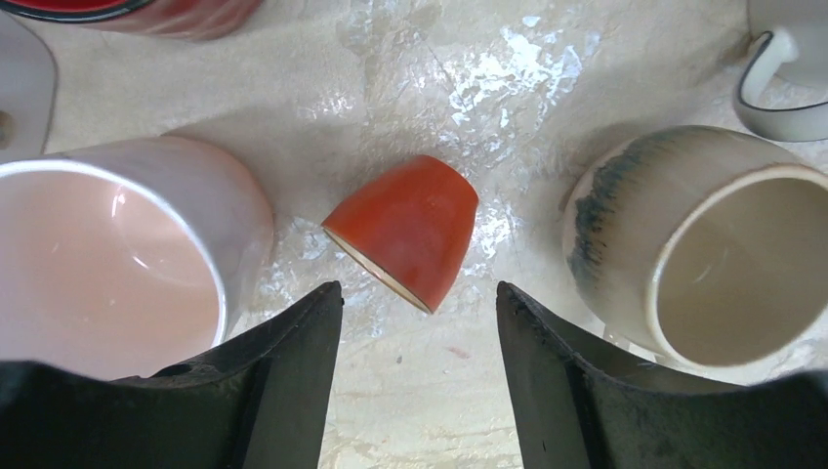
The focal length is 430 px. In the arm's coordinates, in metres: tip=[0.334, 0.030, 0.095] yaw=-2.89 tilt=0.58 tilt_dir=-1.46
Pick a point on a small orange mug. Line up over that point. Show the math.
Small orange mug: at (405, 230)
Going straight down, the gripper lands at: (411, 293)
Offset right in the image ~ -0.002 m
Offset up in the image ~ 0.024 m
Image right, in the arm's axes = (cos(yaw), sin(yaw)) = (cos(-2.89), sin(-2.89)) = (-0.969, -0.249)
Image up, in the arm's axes = (-sin(yaw), cos(yaw)) = (0.249, -0.969)
Move = offset right * image right + offset up * image up = -0.002 * (-0.969, -0.249) + 0.024 * (0.249, -0.969) = (0.008, -0.023) m
Target = tip + move = (0.334, 0.030) + (0.008, -0.023) = (0.342, 0.007) m
Distance to move = sqrt(0.008**2 + (-0.023)**2) = 0.024 m
Lined up to begin with (within 0.02 m)? 0.024 >= 0.02, so no
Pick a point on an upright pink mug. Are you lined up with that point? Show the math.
Upright pink mug: at (107, 265)
Going straight down, the gripper lands at: (411, 293)
Offset right in the image ~ -0.142 m
Offset up in the image ~ 0.001 m
Image right, in the arm's axes = (cos(yaw), sin(yaw)) = (cos(-2.89), sin(-2.89)) = (-0.969, -0.249)
Image up, in the arm's axes = (-sin(yaw), cos(yaw)) = (0.249, -0.969)
Move = offset right * image right + offset up * image up = -0.142 * (-0.969, -0.249) + 0.001 * (0.249, -0.969) = (0.138, 0.034) m
Target = tip + move = (0.334, 0.030) + (0.138, 0.034) = (0.472, 0.064) m
Distance to move = sqrt(0.138**2 + 0.034**2) = 0.142 m
Lined up (within 0.02 m)? 0.142 >= 0.02, so no
